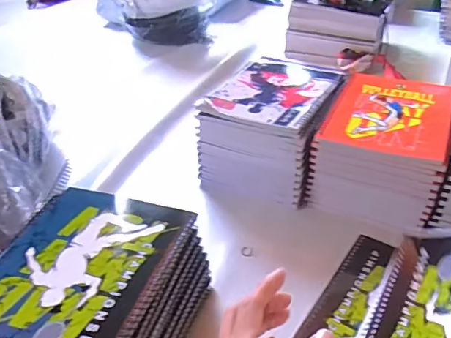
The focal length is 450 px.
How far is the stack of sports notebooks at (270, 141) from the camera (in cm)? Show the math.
Opposite edges: (277, 58), (248, 196)
Real span ≈ 20.9 cm
Span in the image = sqrt((277 - 248)^2 + (196 - 58)^2) = 141 px
Depth = focal length * real span / span in the image = 450 * 20.9 / 141 = 66.7 cm
